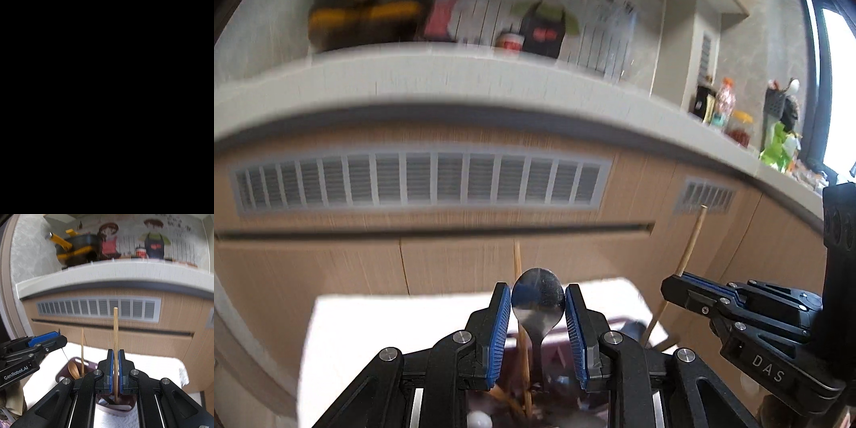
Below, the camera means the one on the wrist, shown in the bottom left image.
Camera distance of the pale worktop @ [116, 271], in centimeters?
about 24.9 centimeters

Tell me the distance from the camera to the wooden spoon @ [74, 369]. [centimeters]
about 23.5 centimeters

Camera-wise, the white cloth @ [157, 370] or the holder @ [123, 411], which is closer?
the holder

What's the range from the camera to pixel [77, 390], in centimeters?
about 6.2 centimeters

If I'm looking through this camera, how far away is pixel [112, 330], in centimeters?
about 37.7 centimeters

